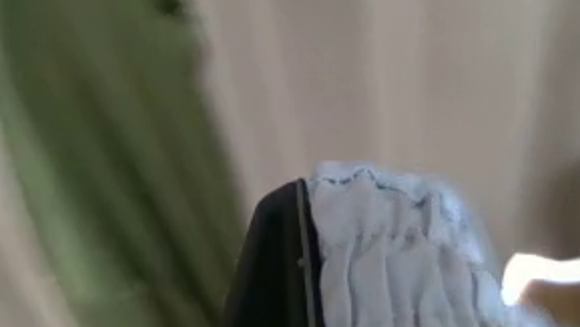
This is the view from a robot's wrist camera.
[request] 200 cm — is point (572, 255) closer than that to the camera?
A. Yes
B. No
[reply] A. Yes
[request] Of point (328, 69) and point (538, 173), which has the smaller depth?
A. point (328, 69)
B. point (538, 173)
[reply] A. point (328, 69)
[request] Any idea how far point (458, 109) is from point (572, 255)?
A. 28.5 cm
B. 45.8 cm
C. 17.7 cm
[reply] B. 45.8 cm
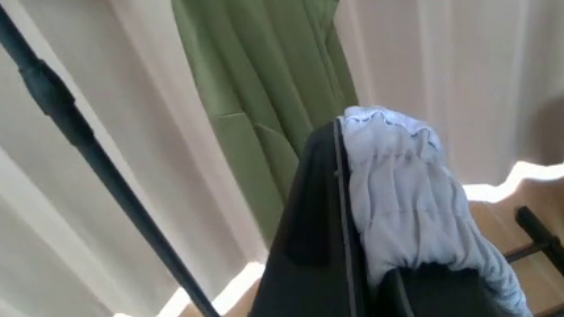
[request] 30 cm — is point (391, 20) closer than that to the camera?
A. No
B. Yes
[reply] A. No
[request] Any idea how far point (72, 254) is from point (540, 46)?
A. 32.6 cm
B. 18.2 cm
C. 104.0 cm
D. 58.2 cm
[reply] C. 104.0 cm
